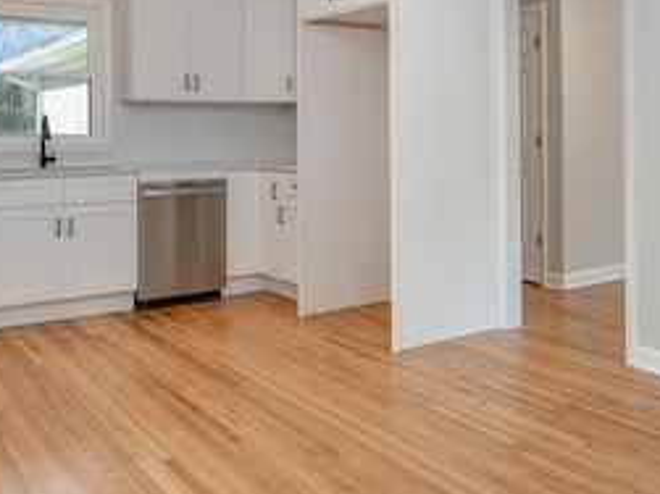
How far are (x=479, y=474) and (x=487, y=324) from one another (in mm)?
1840

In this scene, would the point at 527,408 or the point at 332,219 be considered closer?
the point at 527,408

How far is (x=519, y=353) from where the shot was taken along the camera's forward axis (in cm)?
400

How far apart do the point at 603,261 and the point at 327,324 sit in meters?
2.32

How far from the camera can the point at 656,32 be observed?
132 inches

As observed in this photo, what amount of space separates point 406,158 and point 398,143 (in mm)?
98

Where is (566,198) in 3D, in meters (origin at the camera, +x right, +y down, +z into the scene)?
(1.70, -0.36, 5.36)

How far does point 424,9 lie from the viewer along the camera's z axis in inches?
155

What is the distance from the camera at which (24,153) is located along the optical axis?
517cm

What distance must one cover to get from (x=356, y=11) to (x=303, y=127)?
0.80 meters

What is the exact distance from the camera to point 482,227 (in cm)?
433

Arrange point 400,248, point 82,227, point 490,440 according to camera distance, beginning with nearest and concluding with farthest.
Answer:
point 490,440, point 400,248, point 82,227

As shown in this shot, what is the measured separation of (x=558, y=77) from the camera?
526cm

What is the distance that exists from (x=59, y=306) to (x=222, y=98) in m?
1.77

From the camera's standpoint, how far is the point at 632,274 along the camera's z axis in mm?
3641

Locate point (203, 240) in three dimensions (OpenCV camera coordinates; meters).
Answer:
(-0.82, -0.07, 5.20)

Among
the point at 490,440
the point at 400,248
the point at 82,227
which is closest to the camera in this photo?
the point at 490,440

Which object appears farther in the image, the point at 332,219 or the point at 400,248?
the point at 332,219

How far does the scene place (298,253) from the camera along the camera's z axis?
16.4 feet

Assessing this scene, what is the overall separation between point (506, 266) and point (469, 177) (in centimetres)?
57

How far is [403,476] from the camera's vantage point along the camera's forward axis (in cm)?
266

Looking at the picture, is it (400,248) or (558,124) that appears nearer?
(400,248)

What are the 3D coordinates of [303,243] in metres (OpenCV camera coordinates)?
(-0.15, -0.05, 4.78)
